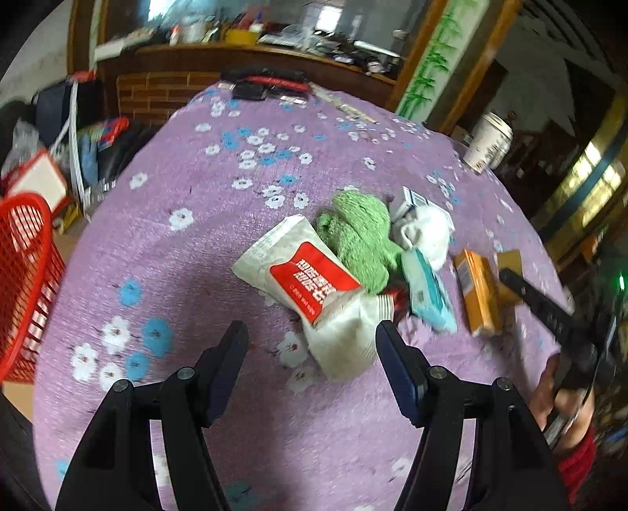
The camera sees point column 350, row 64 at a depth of 570 mm.
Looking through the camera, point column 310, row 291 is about 155 mm away.
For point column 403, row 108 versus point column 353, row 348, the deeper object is point column 403, row 108.
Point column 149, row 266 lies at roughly 158 mm from the camera.
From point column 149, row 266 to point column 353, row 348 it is 161 mm.
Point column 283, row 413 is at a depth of 133 mm.
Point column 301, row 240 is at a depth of 181 mm.
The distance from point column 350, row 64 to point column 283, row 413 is 857 mm.
